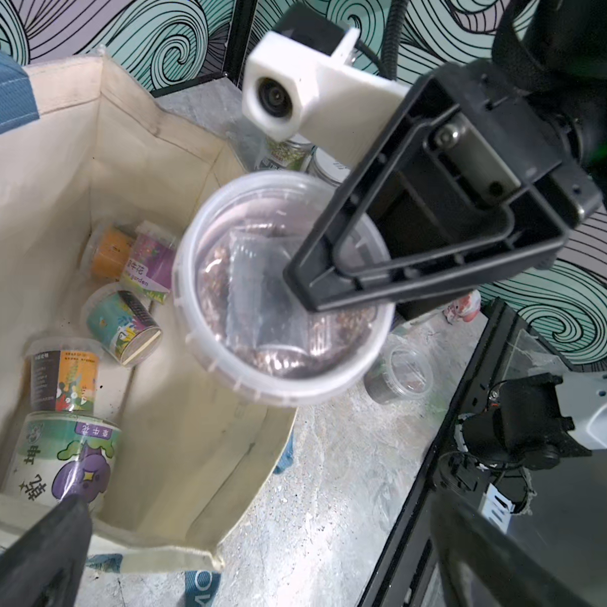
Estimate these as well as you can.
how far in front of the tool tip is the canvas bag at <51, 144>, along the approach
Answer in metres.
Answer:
Around 0.233 metres.
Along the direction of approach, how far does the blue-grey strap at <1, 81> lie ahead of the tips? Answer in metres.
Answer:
Around 0.191 metres.
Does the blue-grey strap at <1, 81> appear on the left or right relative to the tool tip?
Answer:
Left.
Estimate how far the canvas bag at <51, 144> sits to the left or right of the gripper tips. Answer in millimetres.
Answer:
164 millimetres left.
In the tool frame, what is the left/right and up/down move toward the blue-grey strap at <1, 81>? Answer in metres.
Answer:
0.164 metres left and 0.112 metres up.
